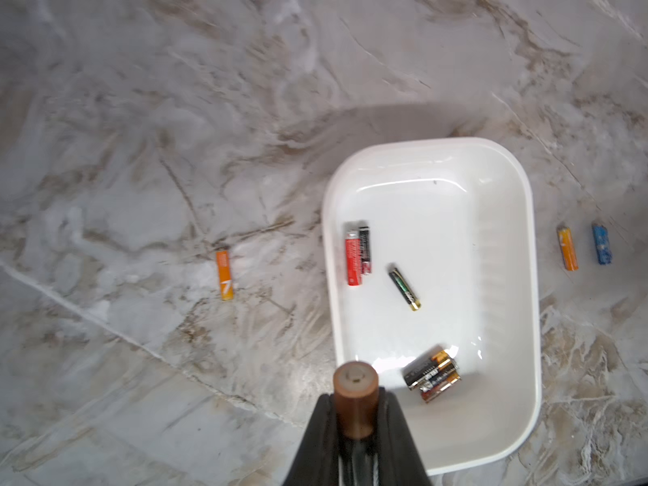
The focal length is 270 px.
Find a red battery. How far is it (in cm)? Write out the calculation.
Pixel: (352, 235)
Opposite edges: (352, 231), (355, 285)
Size in pixels = √((355 − 352)² + (285 − 231)²) = 54 px
Physical size ≈ 4.8 cm
Depth = focal length × physical size / size in pixels = 270 × 4.8 / 54 = 24.0 cm
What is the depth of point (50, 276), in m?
0.236
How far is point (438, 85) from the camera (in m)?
0.263
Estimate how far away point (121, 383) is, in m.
0.249
